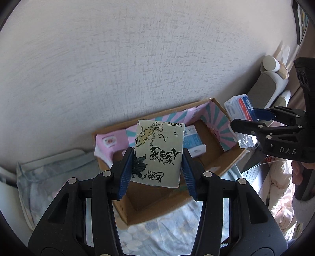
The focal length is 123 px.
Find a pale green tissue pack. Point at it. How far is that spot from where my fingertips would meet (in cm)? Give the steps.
Where the fingertips would meet: at (157, 154), depth ≈ 13.1 cm
Pale green tissue pack: at (159, 153), depth ≈ 10.5 cm
Forward = object depth − fingertip depth = 10.5 − 13.1 = -2.6 cm
Right of the fingertips ≈ 0.1 cm
Down from the fingertips ≈ -0.7 cm
Distance = √(forward² + right² + down²) = √((-2.6)² + 0.1² + (-0.7)²) = 2.7 cm
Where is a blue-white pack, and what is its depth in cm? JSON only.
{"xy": [192, 141], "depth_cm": 31.4}
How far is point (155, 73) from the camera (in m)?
0.195
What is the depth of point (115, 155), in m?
0.279
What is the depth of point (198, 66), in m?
0.221
